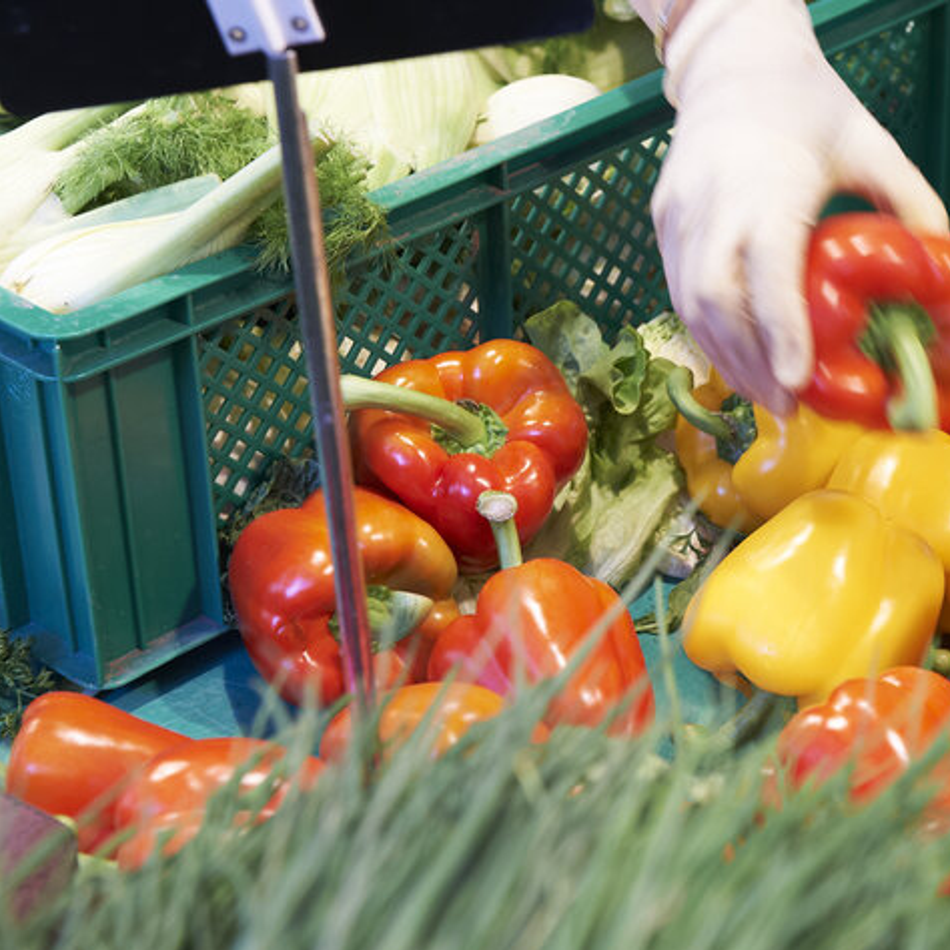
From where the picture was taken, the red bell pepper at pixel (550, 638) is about 44.8 inches away.
